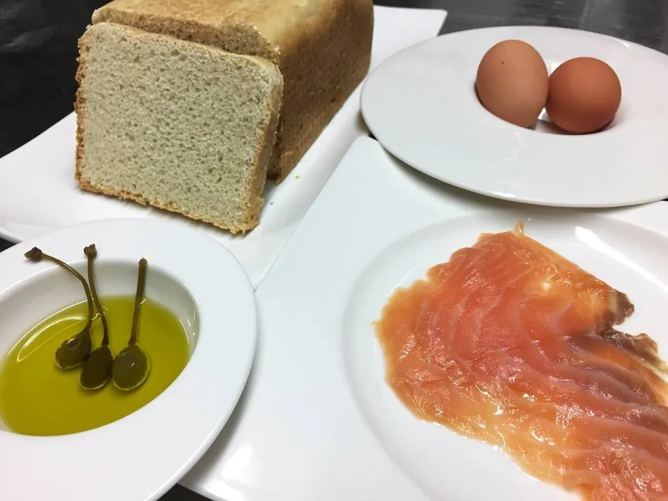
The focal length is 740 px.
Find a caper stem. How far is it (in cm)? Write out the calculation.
Location: (95, 297)
Edges: (89, 245), (106, 345)
Apparent span = √((106 - 89)² + (345 - 245)²) = 101 px
Physical span ≈ 4.5 cm
Depth = focal length · physical span / apparent span = 740 · 4.5 / 101 = 33.0 cm
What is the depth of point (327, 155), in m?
0.448
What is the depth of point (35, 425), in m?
0.291
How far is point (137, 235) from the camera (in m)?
0.341
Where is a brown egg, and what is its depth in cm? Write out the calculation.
Location: (513, 82)
Edges: (503, 40), (523, 126)
Apparent span = √((523 - 503)² + (126 - 40)²) = 88 px
Physical span ≈ 5.1 cm
Depth = focal length · physical span / apparent span = 740 · 5.1 / 88 = 42.9 cm
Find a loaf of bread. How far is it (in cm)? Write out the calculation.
Location: (175, 122)
Edges: (79, 66), (266, 177)
Apparent span = √((266 - 79)² + (177 - 66)²) = 217 px
Physical span ≈ 11.5 cm
Depth = focal length · physical span / apparent span = 740 · 11.5 / 217 = 39.2 cm
